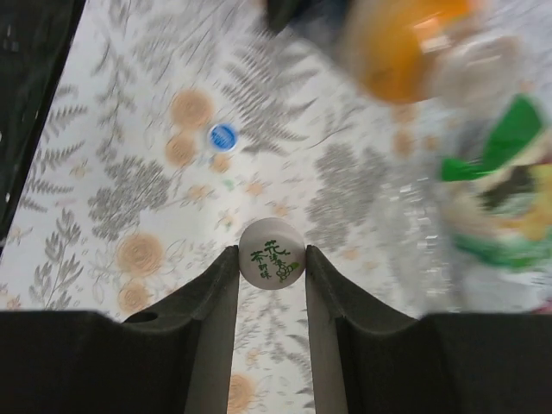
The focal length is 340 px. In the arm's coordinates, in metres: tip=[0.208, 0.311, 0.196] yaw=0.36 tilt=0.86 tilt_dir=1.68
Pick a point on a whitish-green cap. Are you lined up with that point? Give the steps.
Whitish-green cap: at (272, 250)
Where the gripper would land if it went straight down: (273, 254)
Error right in the image ≈ -0.002 m
Error up in the image ≈ 0.003 m
Image right, in the arm's axes = (cos(yaw), sin(yaw)) = (cos(0.36), sin(0.36)) = (0.936, 0.352)
Image up, in the arm's axes = (-sin(yaw), cos(yaw)) = (-0.352, 0.936)
Move = error right · image right + error up · image up = -0.002 · (0.936, 0.352) + 0.003 · (-0.352, 0.936) = (-0.003, 0.002) m
Target = tip + move = (0.208, 0.311) + (-0.003, 0.002) = (0.205, 0.313) m
Distance to move = √((-0.003)² + 0.002²) = 0.004 m
Lined up (within 0.02 m)? 0.004 < 0.02, so yes
